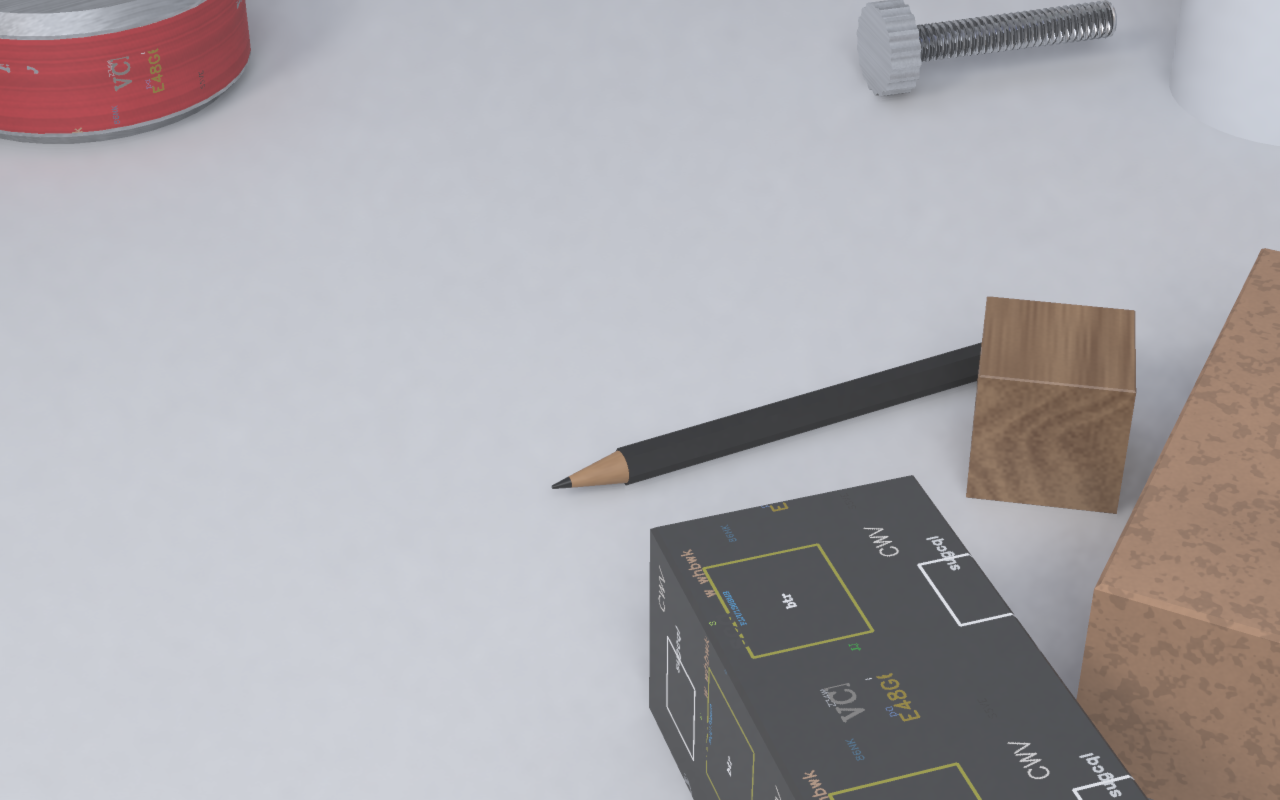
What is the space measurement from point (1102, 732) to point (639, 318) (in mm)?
160

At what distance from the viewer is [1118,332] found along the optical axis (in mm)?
406

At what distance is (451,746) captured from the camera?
0.355 m

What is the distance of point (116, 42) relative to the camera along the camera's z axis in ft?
1.685

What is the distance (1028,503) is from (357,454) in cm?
13.1

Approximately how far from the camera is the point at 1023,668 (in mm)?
311

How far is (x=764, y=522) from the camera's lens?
0.339 meters

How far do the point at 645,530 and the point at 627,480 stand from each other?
0.043 ft

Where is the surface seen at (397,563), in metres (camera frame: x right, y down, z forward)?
(-0.045, 0.030, 0.394)

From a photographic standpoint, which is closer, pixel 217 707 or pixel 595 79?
pixel 217 707

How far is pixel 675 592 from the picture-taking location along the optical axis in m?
0.331

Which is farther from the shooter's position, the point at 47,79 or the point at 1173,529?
the point at 47,79

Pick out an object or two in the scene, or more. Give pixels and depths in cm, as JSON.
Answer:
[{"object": "block", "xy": [1053, 404], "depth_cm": 39.5}, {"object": "pencil", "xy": [780, 420], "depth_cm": 42.2}]

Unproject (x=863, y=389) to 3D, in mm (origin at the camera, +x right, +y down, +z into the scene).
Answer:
(45, -2, 429)

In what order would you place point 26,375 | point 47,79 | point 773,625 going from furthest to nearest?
point 47,79 > point 26,375 > point 773,625

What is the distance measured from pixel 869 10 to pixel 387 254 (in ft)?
0.480

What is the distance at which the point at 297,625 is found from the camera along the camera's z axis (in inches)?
14.95

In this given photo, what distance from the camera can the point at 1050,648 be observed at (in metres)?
0.375
